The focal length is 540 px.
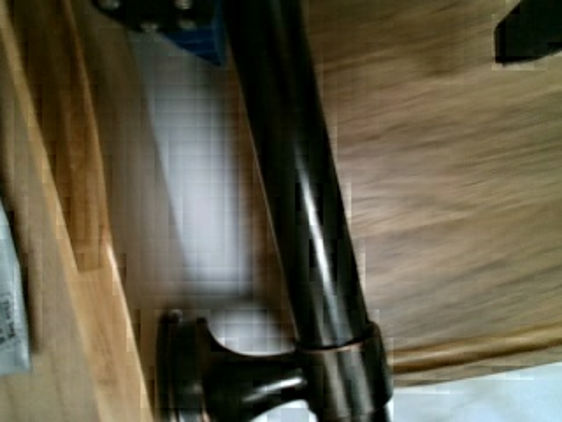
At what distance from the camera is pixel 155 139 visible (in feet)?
0.737

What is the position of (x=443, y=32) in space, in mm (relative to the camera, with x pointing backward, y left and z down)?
(-219, -65, -71)

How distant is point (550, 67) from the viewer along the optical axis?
0.222 metres

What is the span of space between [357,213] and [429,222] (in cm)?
2.9

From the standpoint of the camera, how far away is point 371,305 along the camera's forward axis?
0.225 meters

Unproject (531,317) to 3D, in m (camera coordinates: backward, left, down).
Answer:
(-0.229, -0.102, 0.044)

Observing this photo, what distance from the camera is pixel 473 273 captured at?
8.91 inches

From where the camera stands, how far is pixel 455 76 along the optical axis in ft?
0.724

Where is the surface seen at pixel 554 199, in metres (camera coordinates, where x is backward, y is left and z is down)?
(-0.226, -0.110, -0.005)

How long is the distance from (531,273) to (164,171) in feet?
0.515

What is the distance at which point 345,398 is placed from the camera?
0.159m

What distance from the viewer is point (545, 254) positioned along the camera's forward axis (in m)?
0.227

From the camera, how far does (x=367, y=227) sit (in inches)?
8.79

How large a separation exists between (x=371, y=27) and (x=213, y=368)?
0.144 m

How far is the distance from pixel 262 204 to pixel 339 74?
0.062m

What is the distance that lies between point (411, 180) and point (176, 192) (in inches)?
3.89

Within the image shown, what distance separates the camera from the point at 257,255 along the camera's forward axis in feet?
0.768

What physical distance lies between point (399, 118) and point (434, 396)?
12.4 cm
